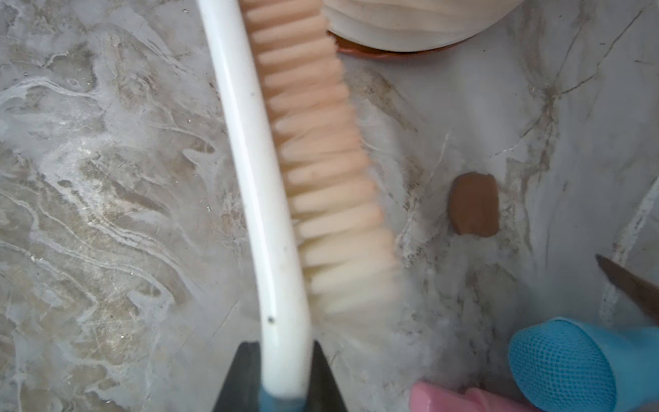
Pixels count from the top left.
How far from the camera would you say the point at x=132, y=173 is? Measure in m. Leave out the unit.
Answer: 0.211
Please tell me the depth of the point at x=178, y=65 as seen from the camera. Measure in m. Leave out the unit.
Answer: 0.217
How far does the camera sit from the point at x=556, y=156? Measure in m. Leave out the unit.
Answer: 0.259
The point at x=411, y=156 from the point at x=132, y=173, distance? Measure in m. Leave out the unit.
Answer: 0.191
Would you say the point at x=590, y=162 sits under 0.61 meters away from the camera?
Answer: yes
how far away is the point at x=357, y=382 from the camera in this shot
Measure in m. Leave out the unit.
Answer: 0.233
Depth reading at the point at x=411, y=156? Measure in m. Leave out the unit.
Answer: 0.242
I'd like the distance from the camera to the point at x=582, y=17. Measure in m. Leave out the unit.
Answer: 0.266
